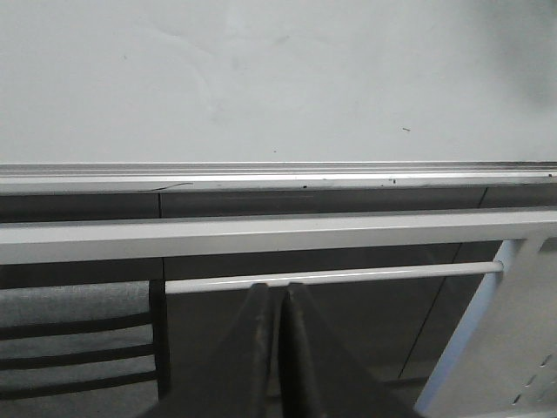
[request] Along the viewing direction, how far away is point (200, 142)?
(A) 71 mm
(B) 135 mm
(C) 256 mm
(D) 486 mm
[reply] (C) 256 mm
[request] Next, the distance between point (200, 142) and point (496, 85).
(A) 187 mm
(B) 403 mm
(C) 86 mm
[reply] (A) 187 mm
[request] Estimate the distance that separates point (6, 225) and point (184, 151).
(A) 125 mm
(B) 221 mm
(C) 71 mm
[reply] (A) 125 mm
